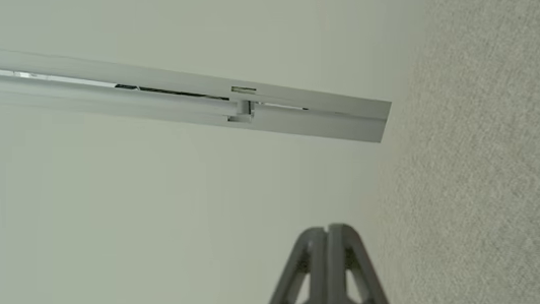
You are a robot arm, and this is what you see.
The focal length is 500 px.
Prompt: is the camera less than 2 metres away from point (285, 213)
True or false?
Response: True

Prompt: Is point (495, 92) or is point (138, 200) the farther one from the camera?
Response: Point (138, 200)

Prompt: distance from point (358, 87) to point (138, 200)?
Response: About 0.393 metres

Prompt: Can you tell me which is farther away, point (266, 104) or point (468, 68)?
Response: Point (266, 104)

